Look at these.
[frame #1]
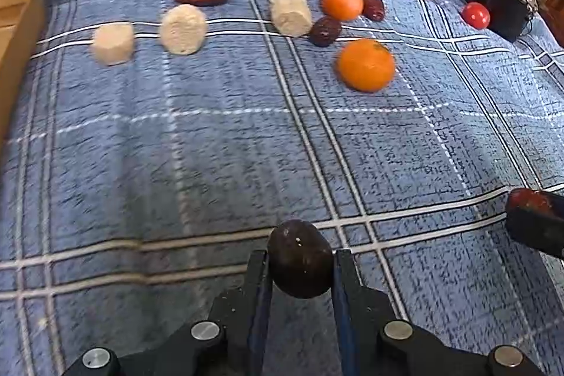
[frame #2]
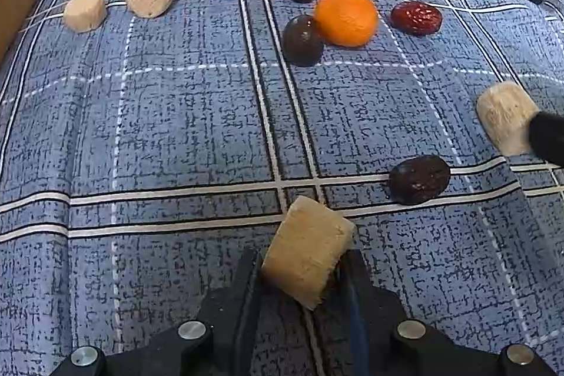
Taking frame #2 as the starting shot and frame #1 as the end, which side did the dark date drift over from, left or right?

Right.

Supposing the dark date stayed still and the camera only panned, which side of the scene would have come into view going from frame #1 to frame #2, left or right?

Left.

